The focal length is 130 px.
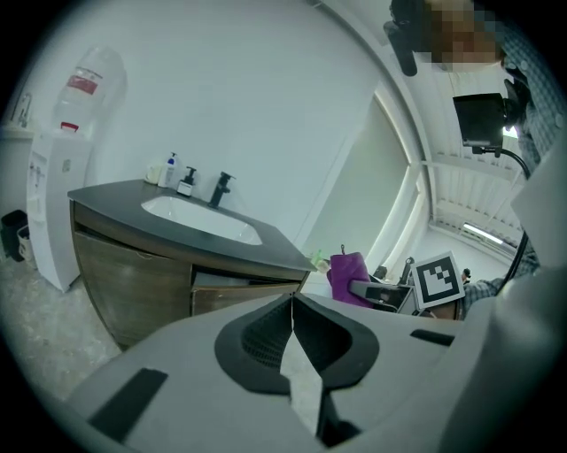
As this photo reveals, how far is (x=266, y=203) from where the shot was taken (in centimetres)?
83.5

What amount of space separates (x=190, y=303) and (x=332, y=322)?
1.574 ft

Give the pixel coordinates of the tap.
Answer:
(220, 189)

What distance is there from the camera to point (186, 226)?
330 millimetres

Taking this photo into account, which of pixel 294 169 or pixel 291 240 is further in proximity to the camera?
pixel 291 240

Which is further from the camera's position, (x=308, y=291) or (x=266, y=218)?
(x=308, y=291)

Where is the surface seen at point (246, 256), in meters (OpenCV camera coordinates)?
(-0.117, 0.082, 0.361)

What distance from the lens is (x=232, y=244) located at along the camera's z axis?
38.0 centimetres

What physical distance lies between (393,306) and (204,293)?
0.42m

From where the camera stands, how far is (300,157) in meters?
0.83

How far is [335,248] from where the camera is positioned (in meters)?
1.53

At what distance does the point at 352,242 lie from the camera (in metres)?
1.66

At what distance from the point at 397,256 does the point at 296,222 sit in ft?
9.98

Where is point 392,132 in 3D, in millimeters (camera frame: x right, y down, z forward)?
(1453, -1329, 1351)

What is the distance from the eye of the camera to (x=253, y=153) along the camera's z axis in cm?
69.7

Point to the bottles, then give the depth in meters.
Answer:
[171, 171], 0.519 meters

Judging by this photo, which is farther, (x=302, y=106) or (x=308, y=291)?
(x=308, y=291)

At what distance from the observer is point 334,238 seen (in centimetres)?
145.9

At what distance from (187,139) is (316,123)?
80.7 centimetres
